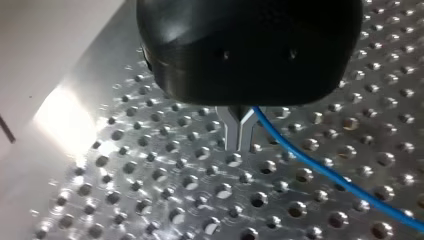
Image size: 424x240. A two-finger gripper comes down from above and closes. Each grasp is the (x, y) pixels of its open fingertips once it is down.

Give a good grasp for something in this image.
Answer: [[245, 148], [406, 199]]

